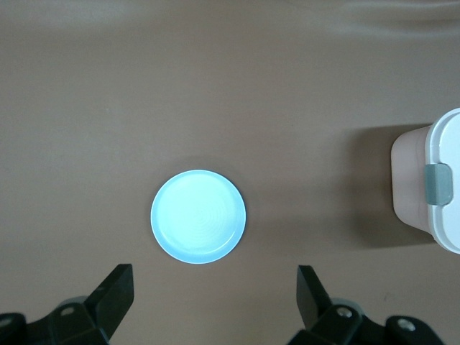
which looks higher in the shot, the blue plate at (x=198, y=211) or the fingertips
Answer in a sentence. The blue plate at (x=198, y=211) is higher in the shot.
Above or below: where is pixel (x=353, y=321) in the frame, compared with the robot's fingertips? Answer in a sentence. In the frame, pixel (x=353, y=321) is below the robot's fingertips.
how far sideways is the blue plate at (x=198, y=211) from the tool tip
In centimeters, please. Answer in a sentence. To line the gripper up with the blue plate at (x=198, y=211), it needs to move 6 cm to the left.
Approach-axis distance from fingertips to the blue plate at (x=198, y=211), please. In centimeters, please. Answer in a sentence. Ignoring sideways offset, the blue plate at (x=198, y=211) is ahead of the fingertips along the approach axis by 39 cm.
